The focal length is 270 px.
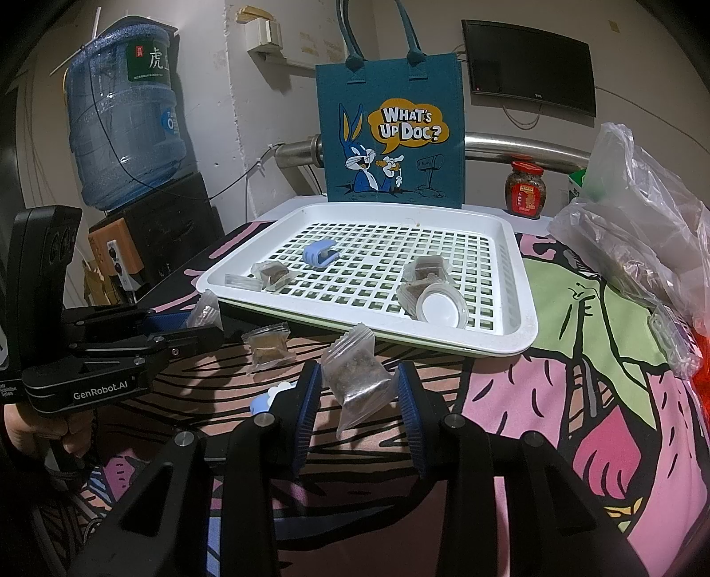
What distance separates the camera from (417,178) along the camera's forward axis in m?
0.435

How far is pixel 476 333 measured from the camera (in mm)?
161

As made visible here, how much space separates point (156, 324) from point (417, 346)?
0.190 metres

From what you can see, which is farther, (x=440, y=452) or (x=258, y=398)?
(x=258, y=398)

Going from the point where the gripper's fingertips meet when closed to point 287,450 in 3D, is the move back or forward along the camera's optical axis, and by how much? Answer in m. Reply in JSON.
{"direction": "back", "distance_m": 0.061}

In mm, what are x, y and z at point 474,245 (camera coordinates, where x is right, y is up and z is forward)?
(145, 65, 311)

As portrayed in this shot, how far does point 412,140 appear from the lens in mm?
403

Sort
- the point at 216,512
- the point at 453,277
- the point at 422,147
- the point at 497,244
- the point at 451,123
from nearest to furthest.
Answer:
the point at 216,512, the point at 453,277, the point at 497,244, the point at 451,123, the point at 422,147

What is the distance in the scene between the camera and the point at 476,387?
167 mm

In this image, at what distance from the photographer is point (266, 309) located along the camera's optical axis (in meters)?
0.210

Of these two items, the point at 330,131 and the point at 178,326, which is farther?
the point at 330,131

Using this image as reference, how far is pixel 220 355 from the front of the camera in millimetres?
215

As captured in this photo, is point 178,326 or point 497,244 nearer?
point 178,326

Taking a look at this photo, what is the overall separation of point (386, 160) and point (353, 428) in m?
0.435

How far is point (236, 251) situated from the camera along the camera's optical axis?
30.2 cm

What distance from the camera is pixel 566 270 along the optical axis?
0.267m

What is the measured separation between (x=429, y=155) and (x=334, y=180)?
185 mm

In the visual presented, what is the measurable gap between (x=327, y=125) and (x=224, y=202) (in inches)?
12.09

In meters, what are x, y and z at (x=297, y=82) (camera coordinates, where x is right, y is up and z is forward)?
(-0.166, 0.595, 0.567)

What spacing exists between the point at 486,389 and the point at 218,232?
644 millimetres

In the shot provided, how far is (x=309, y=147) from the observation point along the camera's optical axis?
53.5cm

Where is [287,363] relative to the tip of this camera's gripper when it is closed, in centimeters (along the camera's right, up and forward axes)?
(-5.5, -1.4, 7.4)

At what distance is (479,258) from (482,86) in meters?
1.374

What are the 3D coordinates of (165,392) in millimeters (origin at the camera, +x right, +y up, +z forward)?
(-164, -80, 180)

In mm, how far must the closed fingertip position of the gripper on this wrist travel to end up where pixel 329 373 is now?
15

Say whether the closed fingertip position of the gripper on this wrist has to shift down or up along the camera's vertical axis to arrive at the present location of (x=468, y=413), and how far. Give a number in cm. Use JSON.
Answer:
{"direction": "down", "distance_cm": 3.7}

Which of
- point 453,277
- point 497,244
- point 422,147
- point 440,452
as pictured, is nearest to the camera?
point 440,452
